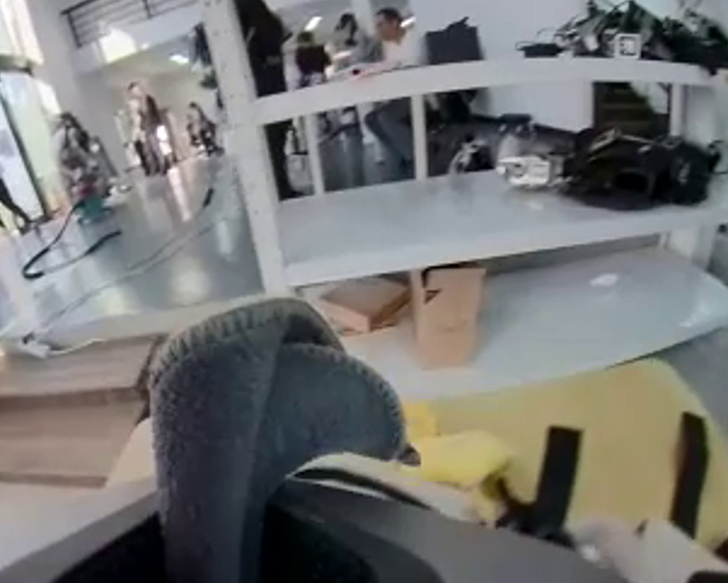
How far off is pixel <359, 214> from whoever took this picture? 110.4 centimeters.
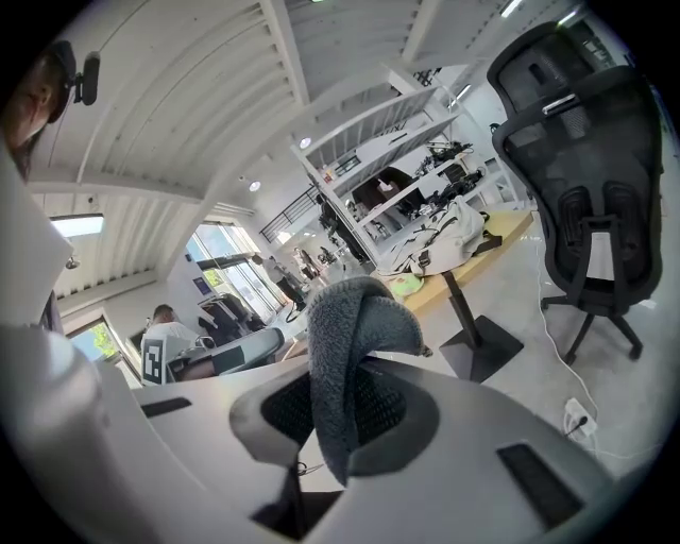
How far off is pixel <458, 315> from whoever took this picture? 71.5 centimeters.
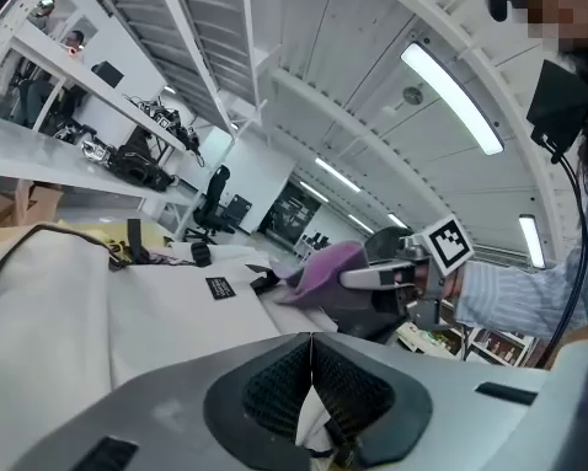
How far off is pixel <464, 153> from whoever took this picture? 170.8 centimeters.
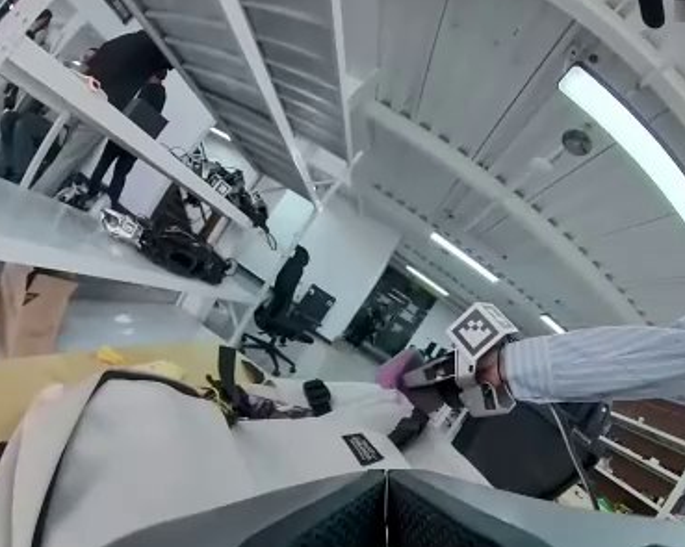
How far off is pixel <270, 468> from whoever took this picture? 19.5 centimeters.
